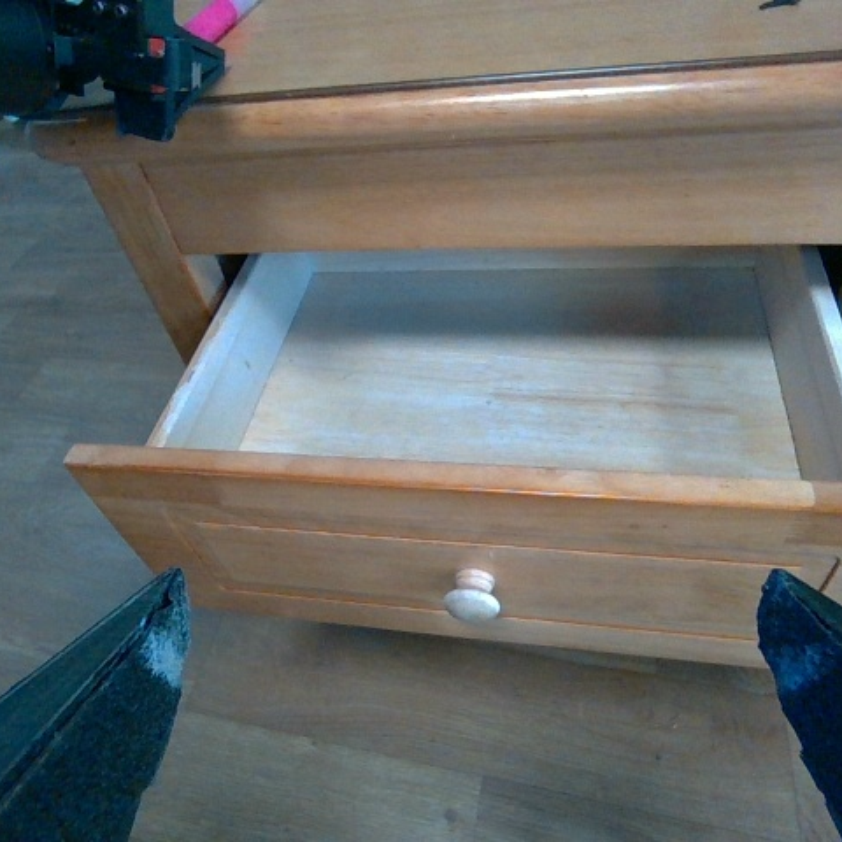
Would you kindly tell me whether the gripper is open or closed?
The gripper is open, with its two fingers spread well apart.
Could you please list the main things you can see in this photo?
I can see a wooden piece of furniture with a drawer and a pale knob, a wood-look floor, dark gripper fingers, a black mechanical device and part of a bright pink object.
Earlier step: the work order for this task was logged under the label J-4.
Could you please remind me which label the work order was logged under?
The work order was logged under the label J-4.
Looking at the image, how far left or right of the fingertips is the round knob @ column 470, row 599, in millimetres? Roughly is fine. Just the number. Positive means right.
22
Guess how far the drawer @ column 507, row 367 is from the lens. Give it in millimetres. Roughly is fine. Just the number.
459
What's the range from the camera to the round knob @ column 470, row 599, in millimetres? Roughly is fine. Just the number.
317
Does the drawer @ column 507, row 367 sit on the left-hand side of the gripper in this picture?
no
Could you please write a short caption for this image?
A robot gripper faces an empty, pulled-out drawer in a light wooden piece of furniture.
